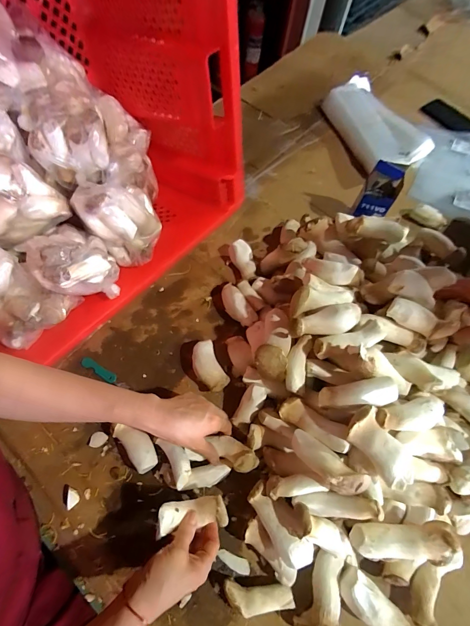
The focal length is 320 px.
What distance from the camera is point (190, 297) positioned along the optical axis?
0.636 m

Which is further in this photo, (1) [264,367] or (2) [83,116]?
(2) [83,116]

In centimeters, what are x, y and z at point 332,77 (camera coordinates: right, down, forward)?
(27.5, -66.4, 110.6)

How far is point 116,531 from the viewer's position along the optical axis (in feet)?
1.292

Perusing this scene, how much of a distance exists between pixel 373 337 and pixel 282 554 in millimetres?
317

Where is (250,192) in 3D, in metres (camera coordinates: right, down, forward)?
(0.029, -0.266, 0.821)

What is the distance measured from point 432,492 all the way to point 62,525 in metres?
0.513

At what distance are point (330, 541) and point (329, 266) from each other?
393 millimetres

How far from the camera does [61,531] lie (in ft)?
1.272

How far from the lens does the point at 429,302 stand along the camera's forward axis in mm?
507

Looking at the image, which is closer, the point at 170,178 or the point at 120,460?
the point at 120,460

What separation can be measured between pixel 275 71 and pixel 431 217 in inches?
25.80

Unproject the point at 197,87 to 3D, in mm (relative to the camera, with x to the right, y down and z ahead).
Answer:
(-70, -356, 594)

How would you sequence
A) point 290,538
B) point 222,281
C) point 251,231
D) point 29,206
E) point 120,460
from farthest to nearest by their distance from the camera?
point 251,231 > point 222,281 > point 29,206 > point 120,460 > point 290,538

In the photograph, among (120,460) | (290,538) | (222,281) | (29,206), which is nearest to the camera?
(290,538)

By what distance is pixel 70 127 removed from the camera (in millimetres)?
558

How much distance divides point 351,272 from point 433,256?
0.716 feet

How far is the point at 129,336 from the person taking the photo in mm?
571

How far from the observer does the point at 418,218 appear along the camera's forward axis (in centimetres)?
81.0

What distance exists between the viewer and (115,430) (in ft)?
1.465

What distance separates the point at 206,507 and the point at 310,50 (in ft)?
4.467

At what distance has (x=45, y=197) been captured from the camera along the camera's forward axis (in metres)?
0.549

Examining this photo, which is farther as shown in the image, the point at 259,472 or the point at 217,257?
the point at 217,257
